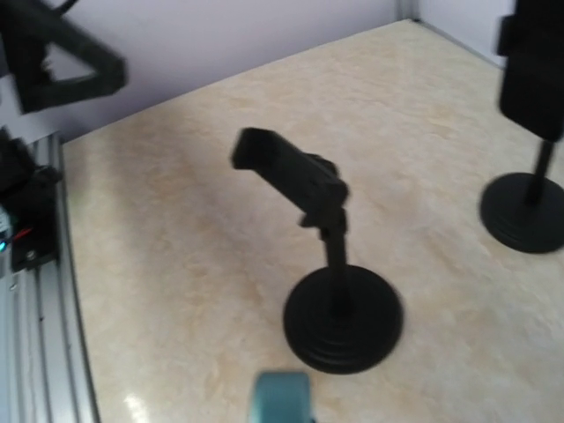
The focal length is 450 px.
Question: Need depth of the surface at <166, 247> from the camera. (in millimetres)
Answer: About 521 mm.

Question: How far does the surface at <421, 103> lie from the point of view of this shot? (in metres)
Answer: Around 0.641 m.

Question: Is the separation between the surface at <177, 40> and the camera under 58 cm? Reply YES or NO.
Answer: NO.

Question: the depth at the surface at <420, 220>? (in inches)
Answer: 19.2 in, roughly.

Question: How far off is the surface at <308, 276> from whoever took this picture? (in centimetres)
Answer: Close to 44.3 cm.

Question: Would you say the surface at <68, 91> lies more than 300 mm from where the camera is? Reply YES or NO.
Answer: NO.

